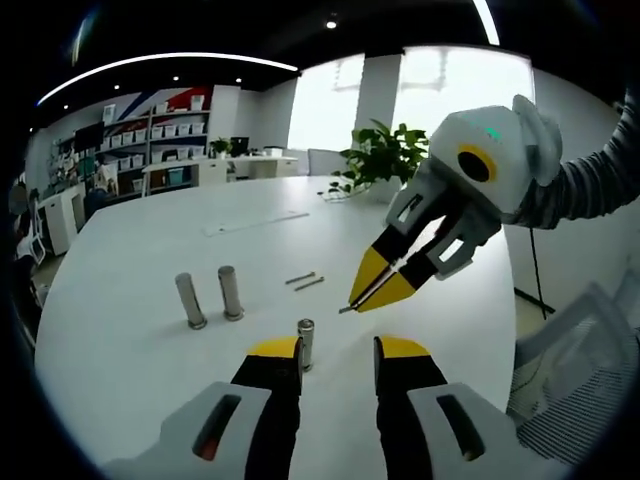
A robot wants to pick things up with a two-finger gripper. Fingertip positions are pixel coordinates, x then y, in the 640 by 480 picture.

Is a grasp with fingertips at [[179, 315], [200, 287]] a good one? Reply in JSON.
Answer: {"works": true}

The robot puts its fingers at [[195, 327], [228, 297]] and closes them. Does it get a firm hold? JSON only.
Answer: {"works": false, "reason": "misses"}

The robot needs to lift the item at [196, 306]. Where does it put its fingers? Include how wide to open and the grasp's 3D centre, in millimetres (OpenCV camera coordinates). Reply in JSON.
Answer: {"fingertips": [[173, 306], [206, 296]], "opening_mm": 41, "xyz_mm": [-154, 60, 184]}

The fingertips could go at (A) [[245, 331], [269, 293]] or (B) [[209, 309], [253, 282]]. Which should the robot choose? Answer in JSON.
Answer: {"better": "B", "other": "misses"}

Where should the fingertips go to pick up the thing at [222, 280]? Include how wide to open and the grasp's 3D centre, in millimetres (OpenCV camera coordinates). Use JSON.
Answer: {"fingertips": [[212, 296], [247, 290]], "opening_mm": 41, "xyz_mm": [-115, 54, 211]}

